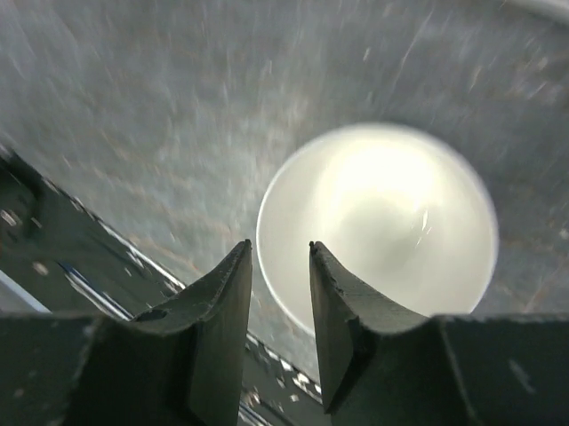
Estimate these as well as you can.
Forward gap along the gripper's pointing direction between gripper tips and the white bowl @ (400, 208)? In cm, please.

6.5 centimetres.

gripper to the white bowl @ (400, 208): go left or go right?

Looks like right.

